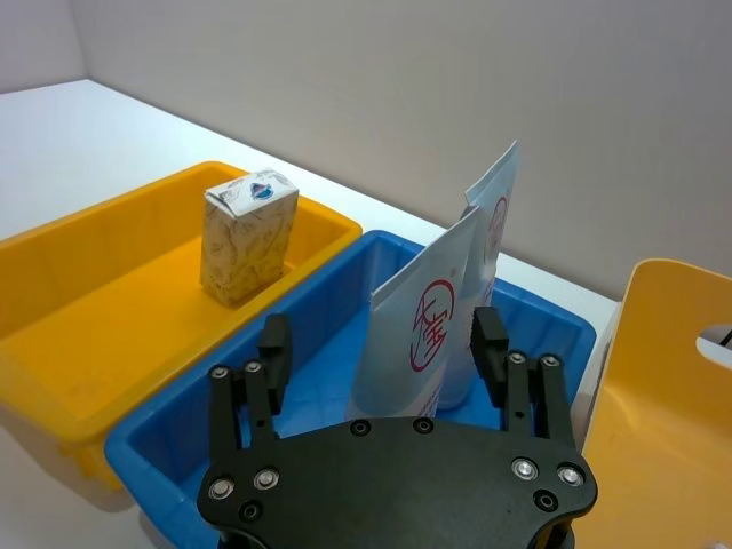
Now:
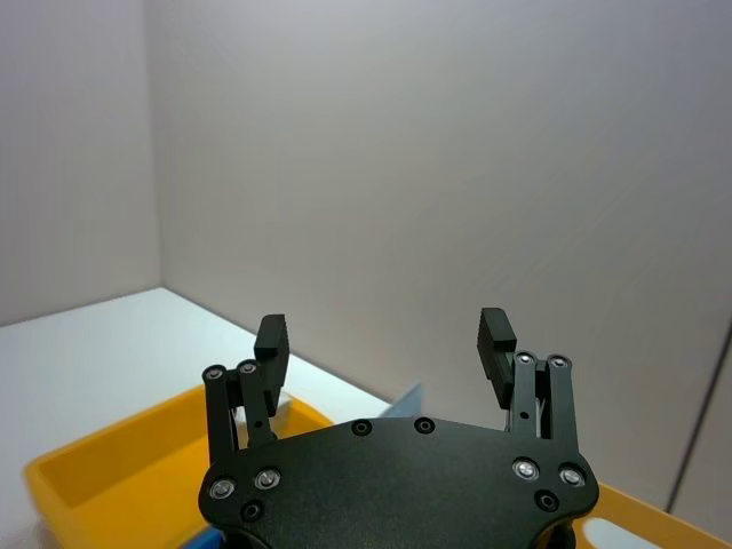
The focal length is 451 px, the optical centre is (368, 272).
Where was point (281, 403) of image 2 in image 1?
[285, 193]
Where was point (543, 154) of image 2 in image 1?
out of view
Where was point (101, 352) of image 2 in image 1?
[12, 153]
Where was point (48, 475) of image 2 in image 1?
out of view
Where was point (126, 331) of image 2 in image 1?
[45, 128]
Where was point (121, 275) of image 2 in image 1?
[24, 57]
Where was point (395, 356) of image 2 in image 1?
[419, 147]
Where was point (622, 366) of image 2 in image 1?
out of view
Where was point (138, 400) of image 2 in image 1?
[77, 209]
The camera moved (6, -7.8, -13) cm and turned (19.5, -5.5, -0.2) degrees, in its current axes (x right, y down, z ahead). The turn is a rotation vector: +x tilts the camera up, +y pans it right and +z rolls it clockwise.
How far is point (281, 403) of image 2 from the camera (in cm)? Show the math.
Match in image 1: (285, 193)
Lens distortion: small
Corrected for the turn = (285, 193) rotated by (-19.5, 5.5, 0.2) degrees = (330, 348)
Parallax in y = 348 - 403 = -55 px
Pixels from centre = 348 - 272 = 76 px
Depth = (focal length × move down - pixels from centre × move ahead) / parallax = (451 × (-7.8) - 76 × (-13)) / (-55) = (-3517.8 - (-988)) / (-55) = -2529.8 / (-55) = 46.0 cm
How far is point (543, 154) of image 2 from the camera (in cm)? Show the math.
Match in image 1: out of view, so can't triangulate
Estimated depth ≈ 42.9 cm
